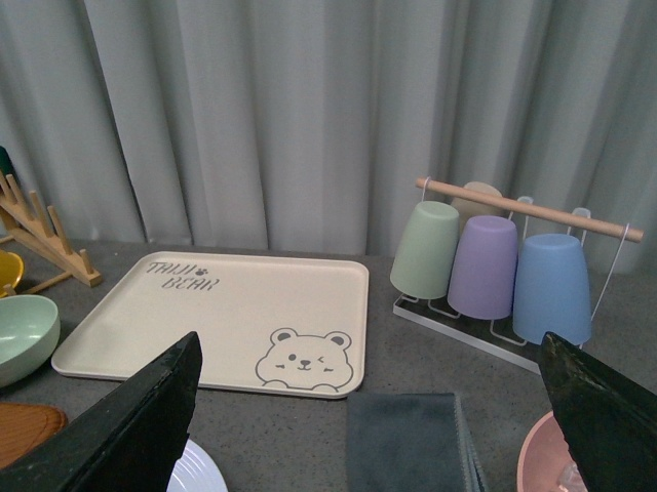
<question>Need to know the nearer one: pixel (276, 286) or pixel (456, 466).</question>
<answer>pixel (456, 466)</answer>
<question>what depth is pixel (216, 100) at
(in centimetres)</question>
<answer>~59.2 cm</answer>
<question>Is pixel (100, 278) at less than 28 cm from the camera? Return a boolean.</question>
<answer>false</answer>
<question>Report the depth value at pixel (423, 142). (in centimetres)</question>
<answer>~61.0 cm</answer>
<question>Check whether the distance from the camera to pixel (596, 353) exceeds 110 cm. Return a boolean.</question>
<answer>false</answer>
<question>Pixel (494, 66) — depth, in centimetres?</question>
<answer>~56.9 cm</answer>
